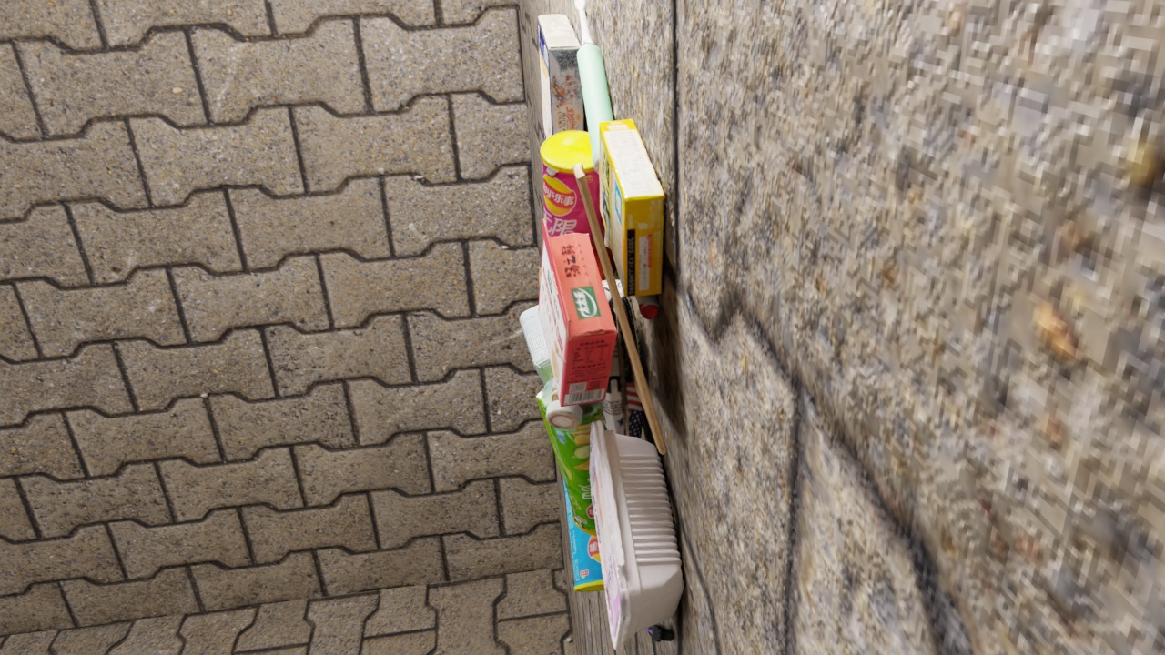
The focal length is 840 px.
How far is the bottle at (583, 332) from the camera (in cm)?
83.8
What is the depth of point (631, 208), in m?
0.65
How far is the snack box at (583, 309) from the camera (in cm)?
71.9
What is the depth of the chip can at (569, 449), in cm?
90.8
